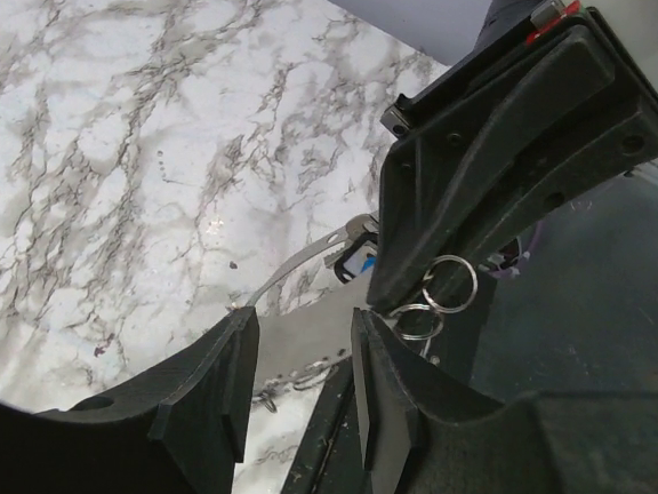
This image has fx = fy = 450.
What is the distance between the camera and pixel column 318, row 193?
(a) 1.027 metres
(b) 0.544 metres
b
Please estimate how far pixel column 601, row 215 lies from pixel column 101, row 151.
(a) 0.381 metres
(b) 0.681 metres
(c) 1.219 metres
(d) 0.213 metres
b
How far apart, point to point, are pixel column 651, row 128 and pixel column 579, row 84?
(a) 0.060 metres
(b) 0.032 metres
(c) 0.017 metres
(d) 0.111 metres
b
What distance separates pixel column 251, row 62 from the camera?
(a) 0.227 metres
(b) 0.967 metres
(c) 0.368 metres
(d) 0.597 metres
d
Compute the norm of the vector from pixel column 251, row 62 to pixel column 318, row 193.
(a) 0.433 metres
(b) 0.207 metres
b
Which is at less depth: pixel column 601, row 215 or pixel column 651, row 128?
(a) pixel column 601, row 215
(b) pixel column 651, row 128
b
What's the depth of pixel column 101, row 151 in this frame?
(a) 0.486 metres
(b) 0.230 metres
a
